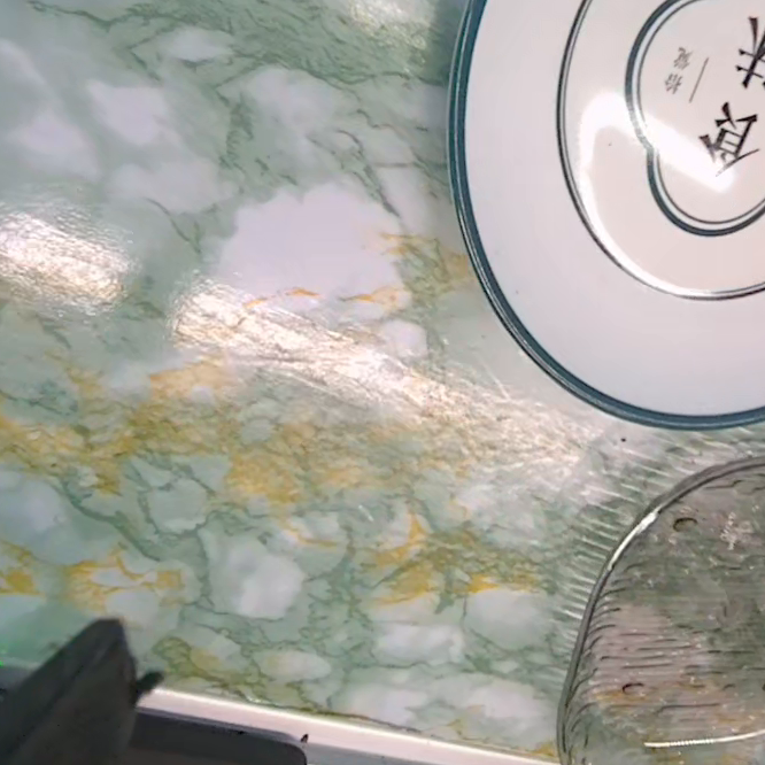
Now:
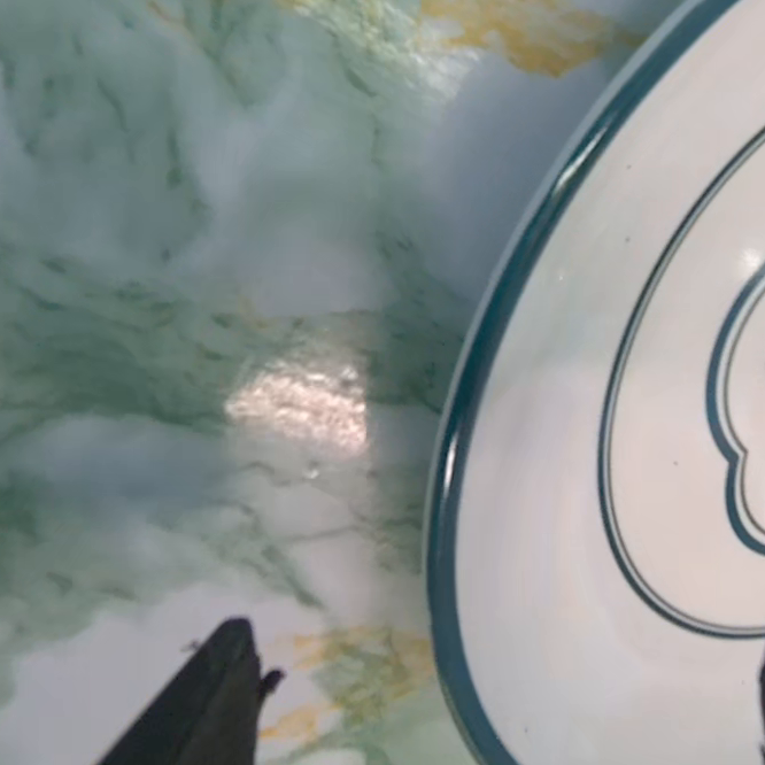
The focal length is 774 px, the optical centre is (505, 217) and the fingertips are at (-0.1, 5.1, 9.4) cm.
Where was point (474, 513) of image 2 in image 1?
[476, 150]
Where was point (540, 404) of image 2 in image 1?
[513, 87]
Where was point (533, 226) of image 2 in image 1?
out of view
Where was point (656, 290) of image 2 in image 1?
[584, 19]
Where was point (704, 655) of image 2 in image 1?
[645, 296]
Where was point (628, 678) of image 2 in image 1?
[588, 290]
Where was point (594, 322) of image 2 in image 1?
[544, 35]
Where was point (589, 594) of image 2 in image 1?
[562, 229]
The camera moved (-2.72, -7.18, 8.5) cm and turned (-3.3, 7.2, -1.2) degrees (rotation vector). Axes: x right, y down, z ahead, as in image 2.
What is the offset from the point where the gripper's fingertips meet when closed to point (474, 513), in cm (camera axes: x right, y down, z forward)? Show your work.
In image 1: (476, 150)
Lens distortion: small
Without the rotation = (476, 150) rotated by (3.3, -7.2, 1.2) degrees = (379, 102)
Shift in y = 102 − 513 = -411 px
Pixels from centre = 102 − 217 = -115 px
Depth = (focal length × move down − pixels from centre × move ahead) / shift = (774 × (-7.18) − (-115) × 8.5) / (-411) = (-5557.32 − (-977.5)) / (-411) = -4579.82 / (-411) = 11.1 cm
Right of the camera ≈ -0.4 cm
Down from the camera ≈ 4.0 cm
Offset = (right, down, depth) − fingertips = (-0.4, 4.0, 11.1) − (-0.1, 5.1, 9.4) = (-0.3, -1.1, 1.7) cm
Is that point where the fingertips would close? no
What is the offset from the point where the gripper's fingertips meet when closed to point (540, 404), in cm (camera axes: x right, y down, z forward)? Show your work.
In image 1: (513, 87)
Lens distortion: small
Without the rotation = (513, 87) rotated by (3.3, -7.2, 1.2) degrees = (418, 39)
Shift in y = 39 − 404 = -365 px
Pixels from centre = 39 − 217 = -178 px
Depth = (focal length × move down − pixels from centre × move ahead) / shift = (774 × (-7.18) − (-178) × 8.5) / (-365) = (-5557.32 − (-1513)) / (-365) = -4044.32 / (-365) = 11.1 cm
Right of the camera ≈ 0.5 cm
Down from the camera ≈ 2.5 cm
Offset = (right, down, depth) − fingertips = (0.5, 2.5, 11.1) − (-0.1, 5.1, 9.4) = (0.6, -2.6, 1.7) cm
Is that point where the fingertips would close? no
